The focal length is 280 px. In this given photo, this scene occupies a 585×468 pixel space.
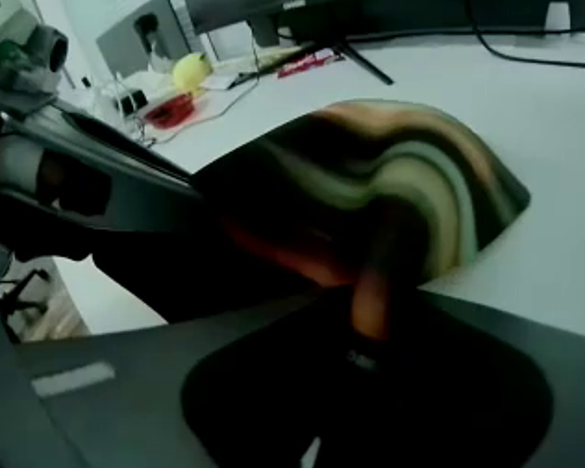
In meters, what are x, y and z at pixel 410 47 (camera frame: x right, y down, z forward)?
(0.174, -0.295, 0.350)

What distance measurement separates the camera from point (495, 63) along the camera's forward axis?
0.235m

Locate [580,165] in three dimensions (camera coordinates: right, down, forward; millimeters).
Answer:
(190, -35, 120)

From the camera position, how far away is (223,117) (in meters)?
0.392

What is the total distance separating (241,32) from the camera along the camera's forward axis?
2.066 ft

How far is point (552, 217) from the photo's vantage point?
0.382 ft

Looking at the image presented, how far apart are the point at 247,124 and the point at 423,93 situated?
21.9 centimetres

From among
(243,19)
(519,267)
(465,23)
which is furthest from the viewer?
(243,19)

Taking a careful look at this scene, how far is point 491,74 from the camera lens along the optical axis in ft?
0.733

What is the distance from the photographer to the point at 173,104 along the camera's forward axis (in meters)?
0.458

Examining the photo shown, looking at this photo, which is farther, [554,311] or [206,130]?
[206,130]

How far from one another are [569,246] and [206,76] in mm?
624

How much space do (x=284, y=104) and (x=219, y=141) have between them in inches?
3.81

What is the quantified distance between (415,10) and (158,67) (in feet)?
2.090

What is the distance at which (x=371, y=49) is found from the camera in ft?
1.297

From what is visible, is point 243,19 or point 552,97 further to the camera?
point 243,19

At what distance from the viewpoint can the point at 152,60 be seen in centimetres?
63.5

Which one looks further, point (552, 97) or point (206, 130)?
point (206, 130)

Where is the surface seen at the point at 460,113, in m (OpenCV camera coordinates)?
(0.149, -0.106, 0.205)

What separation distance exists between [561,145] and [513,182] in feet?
0.221

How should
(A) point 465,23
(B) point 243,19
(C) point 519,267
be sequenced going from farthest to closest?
(B) point 243,19, (A) point 465,23, (C) point 519,267

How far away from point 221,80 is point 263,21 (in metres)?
0.180

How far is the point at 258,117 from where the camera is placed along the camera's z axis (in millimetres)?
350
